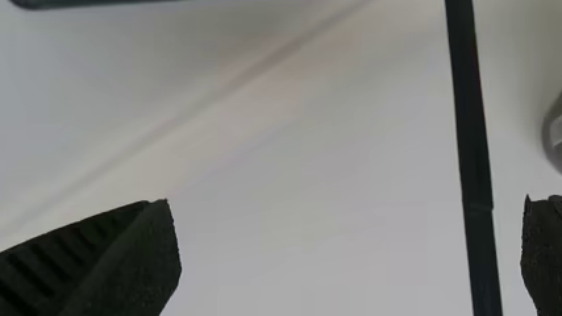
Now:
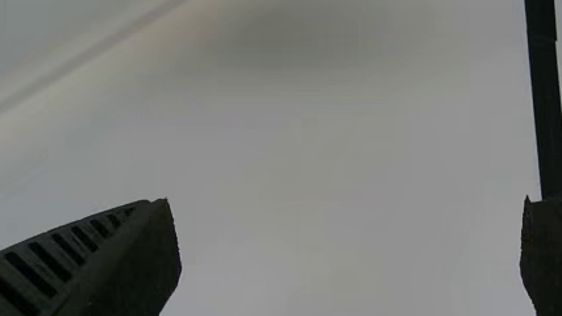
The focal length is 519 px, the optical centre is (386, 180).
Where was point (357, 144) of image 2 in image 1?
out of view
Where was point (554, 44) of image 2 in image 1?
[491, 212]
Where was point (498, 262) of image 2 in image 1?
out of view
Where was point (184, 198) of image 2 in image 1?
out of view
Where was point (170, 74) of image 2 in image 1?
hidden
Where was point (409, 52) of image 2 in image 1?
[340, 226]
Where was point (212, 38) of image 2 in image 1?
hidden
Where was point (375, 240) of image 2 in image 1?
out of view
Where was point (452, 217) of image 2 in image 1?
out of view
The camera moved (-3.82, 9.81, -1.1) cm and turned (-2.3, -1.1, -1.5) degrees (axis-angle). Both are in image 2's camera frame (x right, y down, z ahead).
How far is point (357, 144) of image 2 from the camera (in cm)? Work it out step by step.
In image 1: out of view, so can't triangulate
Depth by eye ≈ 32.8 cm
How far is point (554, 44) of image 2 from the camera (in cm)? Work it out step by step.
In image 1: (491, 212)
Lens distortion: small
With the camera's turn undone = (491, 212) rotated by (2.3, 1.1, 1.5) degrees = (501, 194)
Parallax in y = 194 - 44 = 150 px
Pixels from centre = 194 - 180 = 14 px
Depth = (focal length · move down - pixels from centre · move ahead) / parallax = (519 · 9.81 - 14 · (-1.1)) / 150 = (5091.39 - (-15.4)) / 150 = 5106.79 / 150 = 34.0 cm
